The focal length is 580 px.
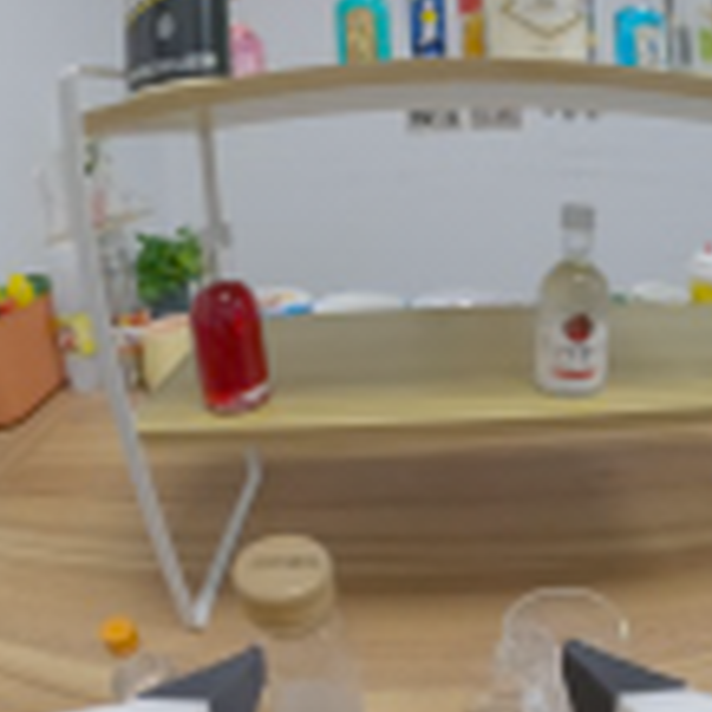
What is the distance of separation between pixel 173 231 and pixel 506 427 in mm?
2079

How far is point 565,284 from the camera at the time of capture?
0.881 ft

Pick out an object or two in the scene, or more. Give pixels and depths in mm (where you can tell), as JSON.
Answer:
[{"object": "red bottle", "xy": [231, 349], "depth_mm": 293}, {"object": "clear glass cup", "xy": [538, 669]}, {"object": "red-and-white label", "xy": [578, 362], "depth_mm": 276}, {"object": "wooden table", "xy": [421, 512], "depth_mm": 463}, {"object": "cork-coloured lid", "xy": [284, 571], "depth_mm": 205}]

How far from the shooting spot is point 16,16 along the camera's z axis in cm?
102.3

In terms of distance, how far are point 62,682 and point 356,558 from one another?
0.242 m

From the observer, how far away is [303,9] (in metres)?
1.795

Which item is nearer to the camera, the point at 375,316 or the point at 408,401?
the point at 408,401

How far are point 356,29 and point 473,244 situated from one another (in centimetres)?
179.7

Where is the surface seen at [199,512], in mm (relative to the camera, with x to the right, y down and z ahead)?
(-143, 139, 488)

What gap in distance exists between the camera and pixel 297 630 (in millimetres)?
198

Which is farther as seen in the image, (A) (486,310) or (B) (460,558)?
(A) (486,310)

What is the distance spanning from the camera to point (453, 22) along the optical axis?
176.7 cm

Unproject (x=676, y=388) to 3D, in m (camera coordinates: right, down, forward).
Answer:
(0.179, 0.017, 0.285)

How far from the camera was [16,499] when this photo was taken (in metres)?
0.517

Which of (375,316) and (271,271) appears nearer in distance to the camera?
(375,316)

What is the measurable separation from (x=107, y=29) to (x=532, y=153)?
5.045 feet

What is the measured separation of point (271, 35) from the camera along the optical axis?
183.9 centimetres

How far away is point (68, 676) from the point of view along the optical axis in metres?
0.306
